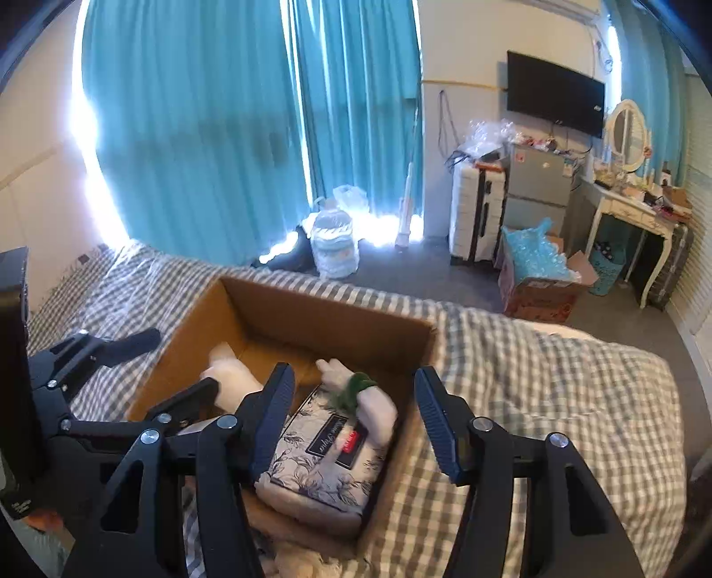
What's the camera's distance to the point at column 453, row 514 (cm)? around 17.6 cm
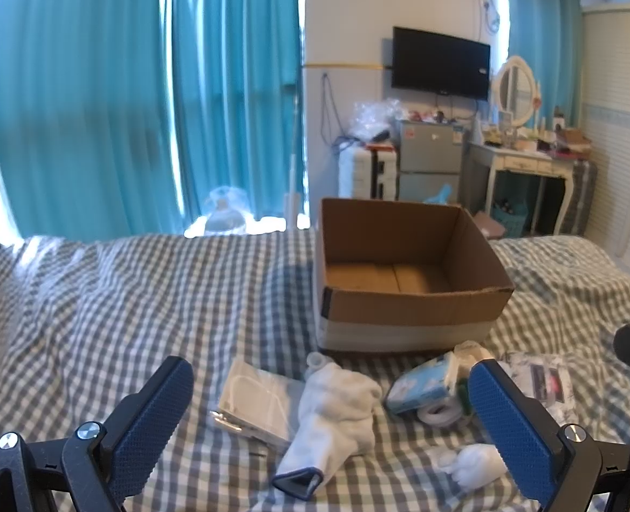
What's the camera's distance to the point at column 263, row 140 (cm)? around 214.1 cm
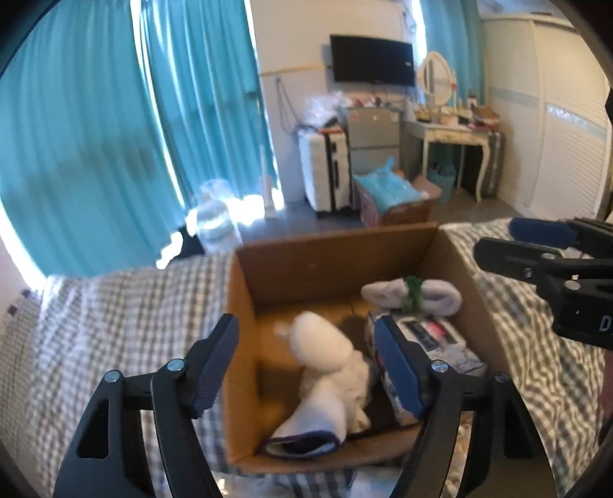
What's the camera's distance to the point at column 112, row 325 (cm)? around 28.6 cm
